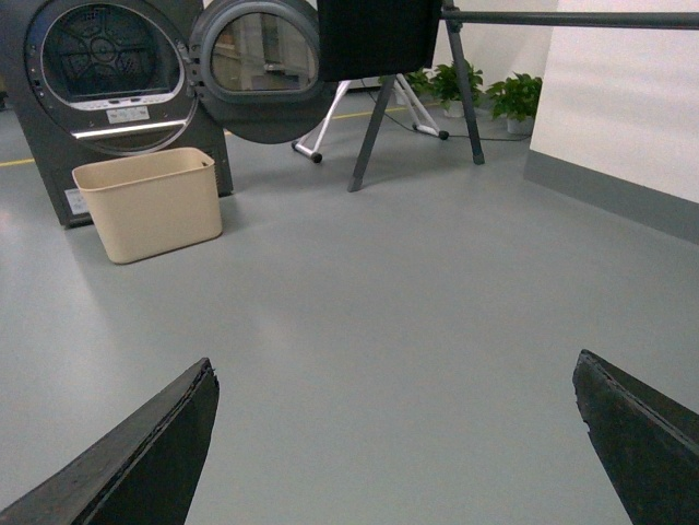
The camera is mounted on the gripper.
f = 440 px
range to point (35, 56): 116.9 cm
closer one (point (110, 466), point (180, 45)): point (110, 466)
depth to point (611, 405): 8.6 cm
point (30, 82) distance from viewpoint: 118.4 cm
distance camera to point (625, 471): 8.4 cm
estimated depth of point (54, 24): 117.2 cm
